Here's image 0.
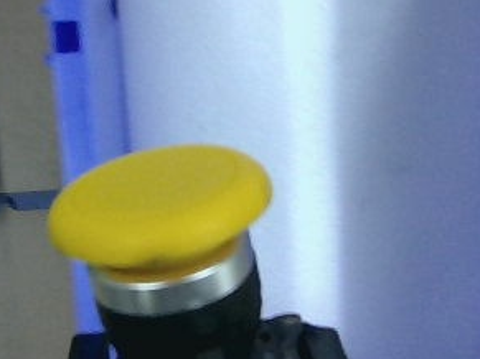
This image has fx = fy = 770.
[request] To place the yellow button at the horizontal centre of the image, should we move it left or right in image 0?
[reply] Right
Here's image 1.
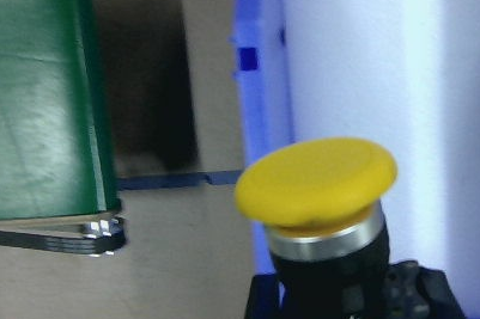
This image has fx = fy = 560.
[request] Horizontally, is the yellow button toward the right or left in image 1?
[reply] Right
